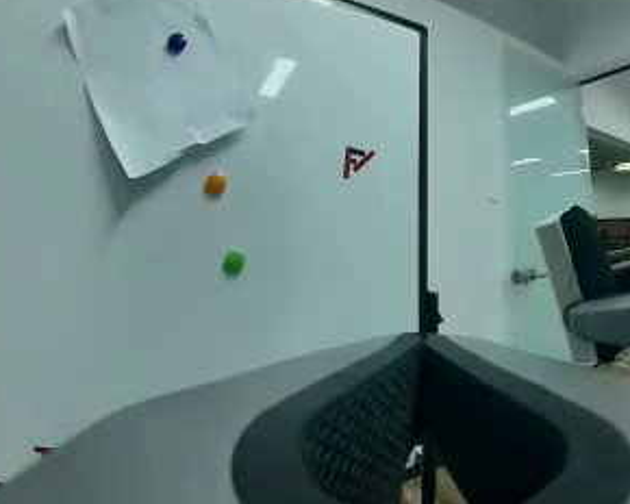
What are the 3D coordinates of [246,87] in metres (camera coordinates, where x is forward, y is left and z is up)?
(0.503, 0.122, 0.256)

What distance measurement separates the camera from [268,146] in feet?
1.719

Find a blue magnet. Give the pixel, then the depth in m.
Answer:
(174, 44), 0.457 m

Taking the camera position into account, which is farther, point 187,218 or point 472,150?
point 472,150

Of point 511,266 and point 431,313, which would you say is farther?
point 511,266

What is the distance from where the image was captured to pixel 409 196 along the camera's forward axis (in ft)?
1.978

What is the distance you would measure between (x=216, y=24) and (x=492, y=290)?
1624mm

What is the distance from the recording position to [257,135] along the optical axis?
517 millimetres

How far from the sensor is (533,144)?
5.240 feet

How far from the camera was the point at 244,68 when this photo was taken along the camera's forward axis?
1.634 feet

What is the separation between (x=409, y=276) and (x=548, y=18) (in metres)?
2.762

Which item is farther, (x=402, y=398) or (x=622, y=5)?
(x=622, y=5)

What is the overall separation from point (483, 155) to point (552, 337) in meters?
1.257

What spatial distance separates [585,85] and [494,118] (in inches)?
45.54

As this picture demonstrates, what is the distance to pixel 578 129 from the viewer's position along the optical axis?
1.720 metres

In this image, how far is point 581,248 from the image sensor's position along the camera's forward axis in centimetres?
18.2

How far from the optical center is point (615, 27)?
124.1 centimetres

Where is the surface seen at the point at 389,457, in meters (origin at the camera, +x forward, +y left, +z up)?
(0.094, -0.019, -0.063)
